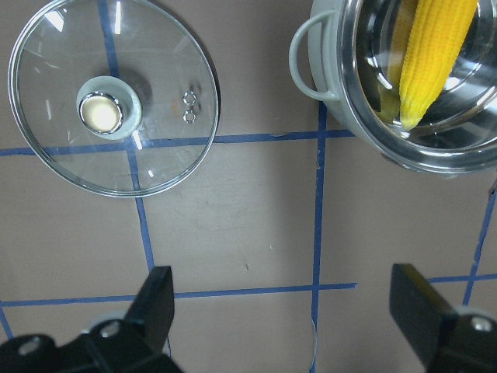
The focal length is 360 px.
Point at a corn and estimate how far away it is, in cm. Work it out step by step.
Location: (443, 21)
Opposite edges: (406, 53), (451, 68)
Span in pixels = sqrt((451 - 406)**2 + (68 - 53)**2) = 47 px
Real span ~ 4.5 cm
Depth = focal length * real span / span in pixels = 360 * 4.5 / 47 = 34.5 cm
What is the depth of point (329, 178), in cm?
47.9
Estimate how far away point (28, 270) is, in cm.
52.0
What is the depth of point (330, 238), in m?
0.516
